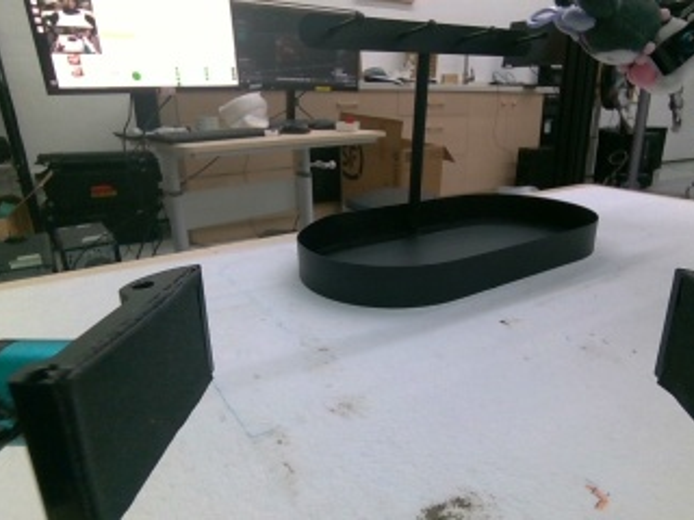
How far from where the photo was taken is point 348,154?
2.585 m

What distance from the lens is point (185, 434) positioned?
207 millimetres

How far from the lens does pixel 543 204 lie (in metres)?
0.489

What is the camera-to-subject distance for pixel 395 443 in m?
0.195

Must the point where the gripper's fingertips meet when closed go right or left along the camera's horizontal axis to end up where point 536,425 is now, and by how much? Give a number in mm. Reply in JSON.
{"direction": "right", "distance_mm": 64}

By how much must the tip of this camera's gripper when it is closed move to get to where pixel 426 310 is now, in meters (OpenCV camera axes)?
(0.034, 0.027, 0.200)

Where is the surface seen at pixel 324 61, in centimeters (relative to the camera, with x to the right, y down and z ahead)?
(-8.9, -81.1, 193.2)

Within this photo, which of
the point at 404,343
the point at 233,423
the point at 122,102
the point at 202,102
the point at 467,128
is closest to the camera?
the point at 233,423

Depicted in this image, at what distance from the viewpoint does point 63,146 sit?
2.644m

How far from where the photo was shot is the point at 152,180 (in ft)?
8.132

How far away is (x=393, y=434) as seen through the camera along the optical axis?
199mm

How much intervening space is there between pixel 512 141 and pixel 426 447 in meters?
3.447

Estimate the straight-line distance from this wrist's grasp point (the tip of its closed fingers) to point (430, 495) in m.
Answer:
0.097

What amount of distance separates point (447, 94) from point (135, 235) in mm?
1979

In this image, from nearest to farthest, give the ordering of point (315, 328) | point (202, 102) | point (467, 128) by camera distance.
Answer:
point (315, 328) < point (202, 102) < point (467, 128)

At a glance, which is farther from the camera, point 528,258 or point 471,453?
point 528,258

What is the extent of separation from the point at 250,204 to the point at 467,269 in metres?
1.797

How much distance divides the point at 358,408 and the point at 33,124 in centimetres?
295.7

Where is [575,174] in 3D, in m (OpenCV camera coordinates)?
(0.728, -0.273, 1.437)

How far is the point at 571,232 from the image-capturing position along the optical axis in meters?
0.374

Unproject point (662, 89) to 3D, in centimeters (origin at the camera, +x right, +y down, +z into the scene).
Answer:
(26.9, -14.6, 37.8)

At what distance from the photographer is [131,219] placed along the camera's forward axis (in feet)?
8.285

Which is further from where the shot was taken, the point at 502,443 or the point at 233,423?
the point at 233,423

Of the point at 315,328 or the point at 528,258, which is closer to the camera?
the point at 315,328

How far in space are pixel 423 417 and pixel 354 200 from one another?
139.0 cm

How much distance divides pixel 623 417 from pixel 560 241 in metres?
0.194

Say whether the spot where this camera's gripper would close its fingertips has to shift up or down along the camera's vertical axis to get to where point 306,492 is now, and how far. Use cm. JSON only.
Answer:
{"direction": "down", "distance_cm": 7.8}
